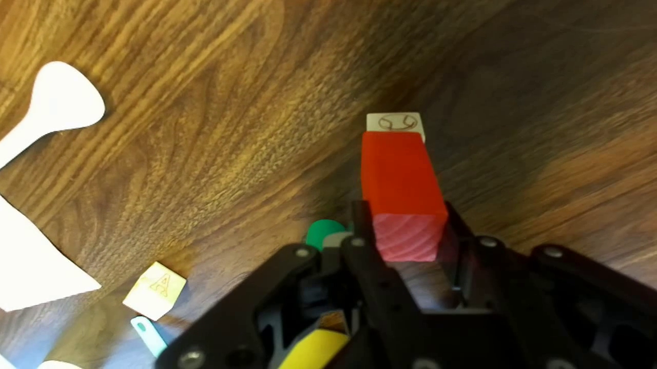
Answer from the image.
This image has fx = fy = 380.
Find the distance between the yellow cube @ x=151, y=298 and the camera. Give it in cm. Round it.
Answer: roughly 30 cm
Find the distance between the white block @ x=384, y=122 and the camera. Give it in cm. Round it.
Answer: roughly 21 cm
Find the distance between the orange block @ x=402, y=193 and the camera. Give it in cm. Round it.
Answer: roughly 15 cm
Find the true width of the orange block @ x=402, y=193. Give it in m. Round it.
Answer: roughly 0.03 m
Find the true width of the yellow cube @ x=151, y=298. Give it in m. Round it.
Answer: roughly 0.03 m
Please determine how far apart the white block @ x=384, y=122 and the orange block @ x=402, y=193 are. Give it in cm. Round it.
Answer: roughly 7 cm
